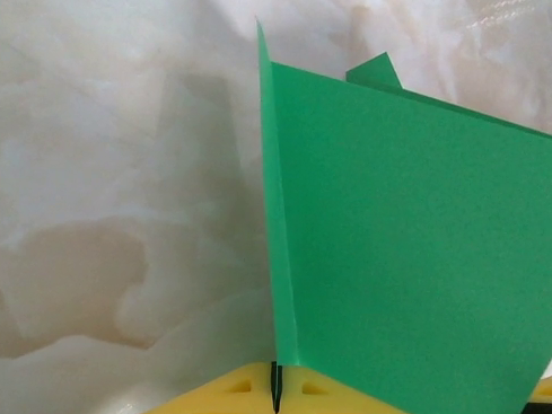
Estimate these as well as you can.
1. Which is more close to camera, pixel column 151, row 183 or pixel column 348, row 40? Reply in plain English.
In the comparison between pixel column 151, row 183 and pixel column 348, row 40, the closer to the camera is pixel column 151, row 183.
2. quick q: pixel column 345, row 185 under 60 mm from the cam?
No
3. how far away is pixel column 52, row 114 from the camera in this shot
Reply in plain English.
Relative to the camera, pixel column 52, row 114 sits at a depth of 88 mm.
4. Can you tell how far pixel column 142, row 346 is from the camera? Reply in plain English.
The depth of pixel column 142, row 346 is 99 mm.
